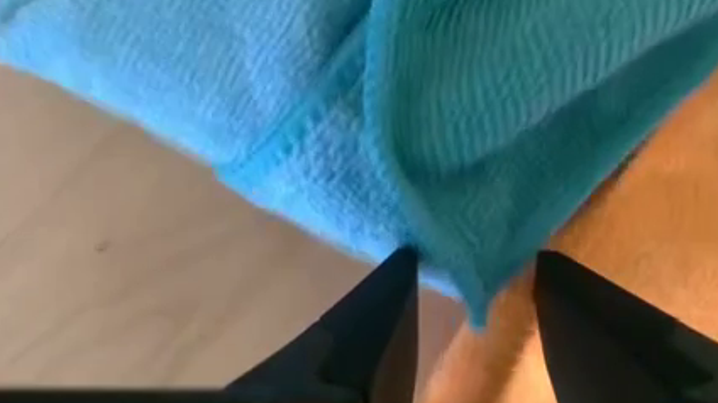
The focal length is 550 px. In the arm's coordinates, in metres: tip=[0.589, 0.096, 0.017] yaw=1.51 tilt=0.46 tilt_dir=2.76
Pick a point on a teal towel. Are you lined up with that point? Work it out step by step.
Teal towel: pixel (585, 36)
Going straight down, the gripper lands at: (466, 276)
Error right in the picture: about 0.015 m
Error up in the picture: about 0.043 m
Picture right, in the arm's axes = (cos(yaw), sin(yaw)) = (cos(1.51), sin(1.51)) = (0.061, 0.998)
Picture up, in the arm's axes = (-sin(yaw), cos(yaw)) = (-0.998, 0.061)
Move = error right * picture right + error up * picture up = 0.015 * (0.061, 0.998) + 0.043 * (-0.998, 0.061) = (-0.042, 0.018) m
New position = tip + move = (0.589, 0.096) + (-0.042, 0.018) = (0.547, 0.114) m
Distance to move = sqrt((-0.042)^2 + 0.018^2) = 0.046 m
Lined up (within 0.02 m)? 0.046 >= 0.02, so no
